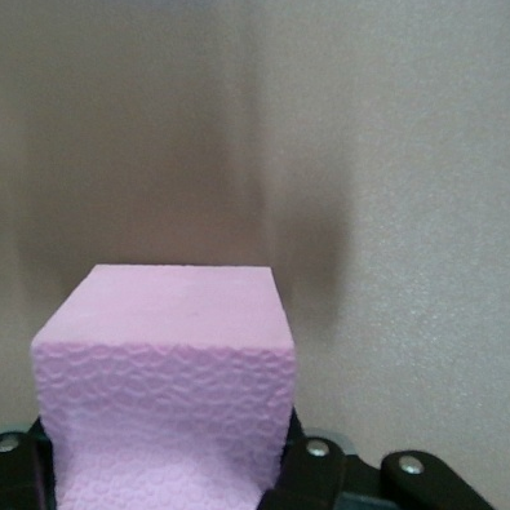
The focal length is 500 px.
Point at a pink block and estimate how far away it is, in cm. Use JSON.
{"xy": [165, 363], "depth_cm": 11.1}
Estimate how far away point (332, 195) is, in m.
0.15
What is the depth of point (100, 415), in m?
0.12
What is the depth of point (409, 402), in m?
0.16
